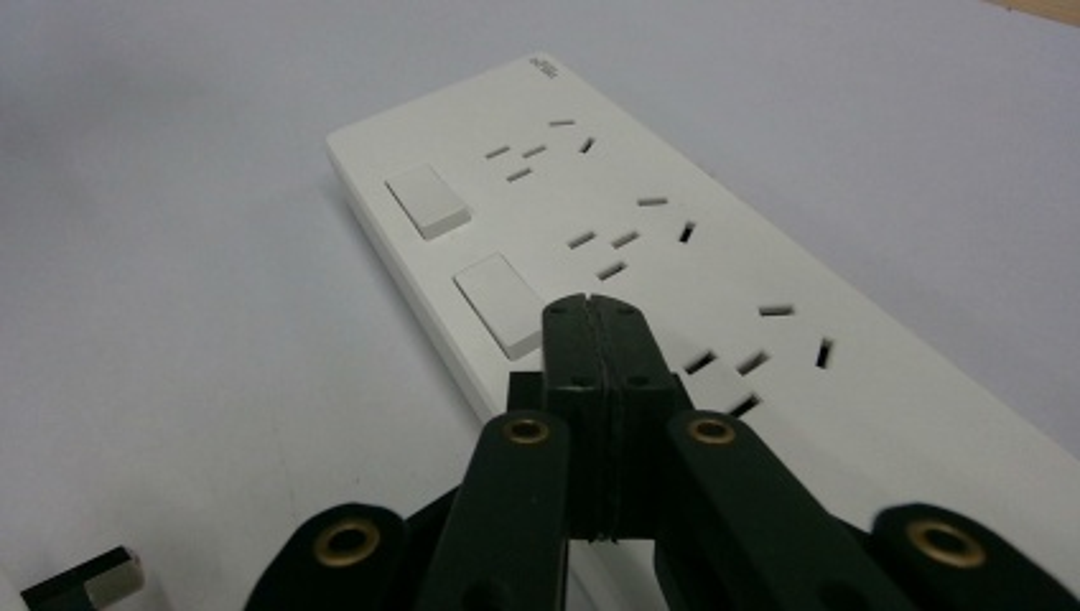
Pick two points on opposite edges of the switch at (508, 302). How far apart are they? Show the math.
Actual span ~ 1.4 cm
Edges: (481, 322), (529, 288)
Apparent span = sqrt((529 - 481)**2 + (322 - 288)**2) = 59 px
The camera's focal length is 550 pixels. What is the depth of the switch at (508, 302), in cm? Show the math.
Distance = focal length * actual span / apparent span = 550 * 1.4 / 59 = 13.1 cm
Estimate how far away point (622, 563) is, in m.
0.087
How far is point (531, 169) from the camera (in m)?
0.157
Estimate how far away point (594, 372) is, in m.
0.081
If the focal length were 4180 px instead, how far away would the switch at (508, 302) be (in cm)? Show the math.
Distance = focal length * actual span / apparent span = 4180 * 1.4 / 59 = 99.2 cm
